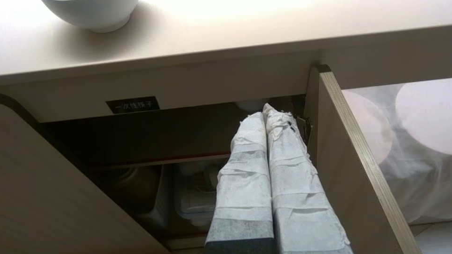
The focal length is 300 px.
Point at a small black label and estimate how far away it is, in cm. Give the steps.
Location: (132, 106)
Edge pixels: (109, 108), (157, 103)
Span in the image = √((157 - 109)² + (108 - 103)²) = 48 px
Actual span ≈ 6.4 cm
Depth = focal length × actual span / span in the image = 300 × 6.4 / 48 = 40.0 cm
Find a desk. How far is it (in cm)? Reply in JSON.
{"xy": [220, 36], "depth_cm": 33.3}
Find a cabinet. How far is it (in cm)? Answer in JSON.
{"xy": [163, 154], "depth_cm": 73.5}
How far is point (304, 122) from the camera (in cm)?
44.0
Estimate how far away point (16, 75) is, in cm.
32.1
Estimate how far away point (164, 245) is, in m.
0.941
